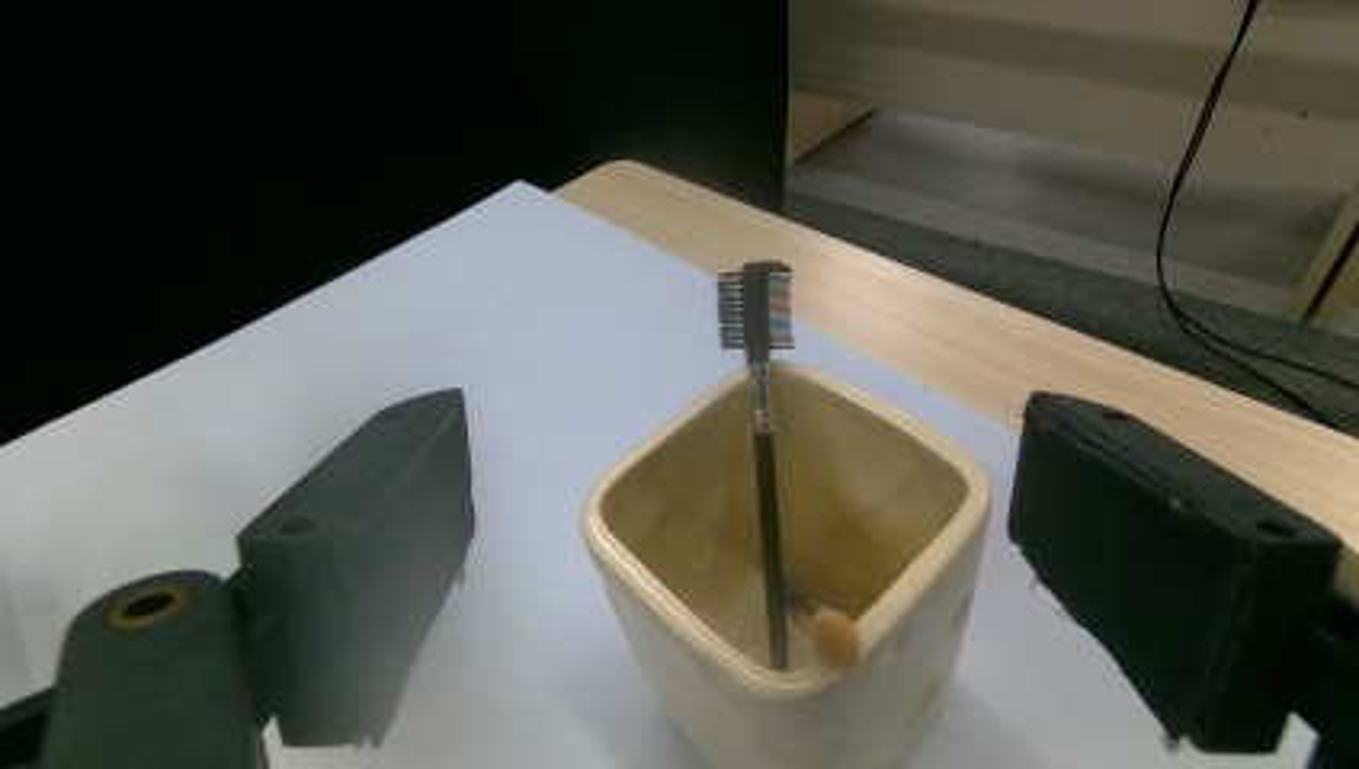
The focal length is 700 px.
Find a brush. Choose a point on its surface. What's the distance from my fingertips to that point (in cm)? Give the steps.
Where the fingertips would meet: at (733, 422), depth ~ 11.2 cm
Brush: at (828, 626), depth ~ 11.9 cm
Ahead = object depth - fingertip depth = 11.9 - 11.2 = 0.7 cm
Right of the fingertips ~ 1.7 cm
Down from the fingertips ~ 3.6 cm
Total distance = sqrt(ahead**2 + right**2 + down**2) = sqrt(0.7**2 + 1.7**2 + 3.6**2) = 4.0 cm
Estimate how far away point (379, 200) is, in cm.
89.2
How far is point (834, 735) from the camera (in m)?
0.156
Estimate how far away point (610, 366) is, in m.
0.390
